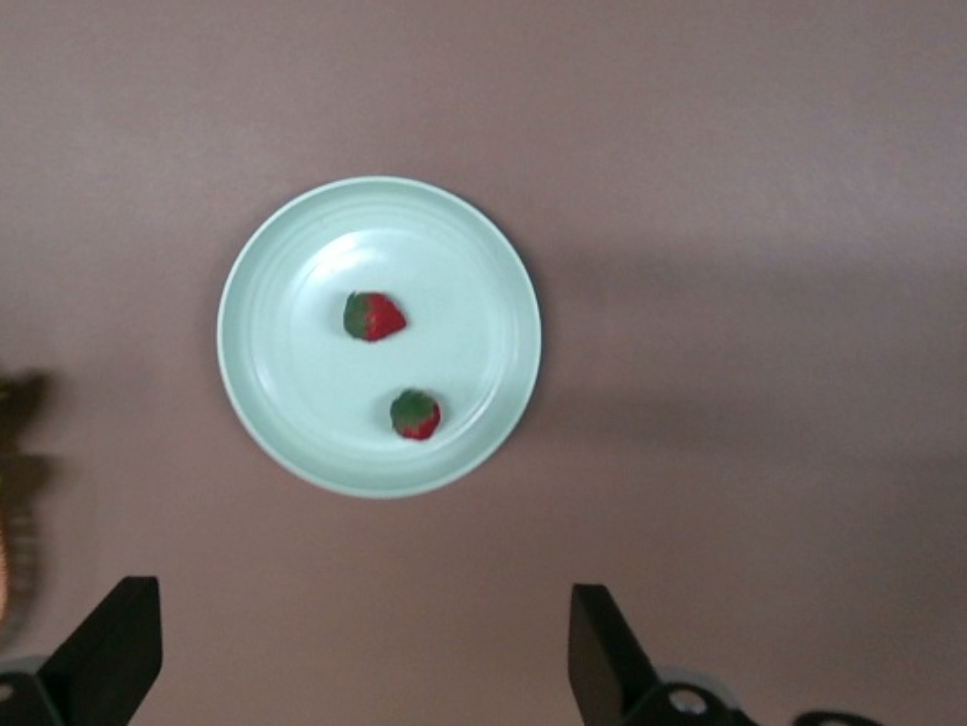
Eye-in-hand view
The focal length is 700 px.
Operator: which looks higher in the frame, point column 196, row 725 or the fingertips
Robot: In the frame, the fingertips appear higher than point column 196, row 725.
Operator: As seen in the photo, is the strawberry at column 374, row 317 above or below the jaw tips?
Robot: In the photo, the strawberry at column 374, row 317 is above the jaw tips.
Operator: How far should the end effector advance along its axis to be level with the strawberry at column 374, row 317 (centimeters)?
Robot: Roughly 26.0 centimeters.
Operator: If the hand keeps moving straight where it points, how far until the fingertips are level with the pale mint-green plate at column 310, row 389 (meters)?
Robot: Approximately 0.290 meters.
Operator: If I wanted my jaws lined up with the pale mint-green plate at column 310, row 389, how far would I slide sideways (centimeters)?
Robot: Just about 5.5 centimeters to the left.
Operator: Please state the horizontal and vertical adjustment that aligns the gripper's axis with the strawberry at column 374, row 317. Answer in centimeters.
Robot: Go 1.1 centimeters to the left and 6.5 centimeters up.
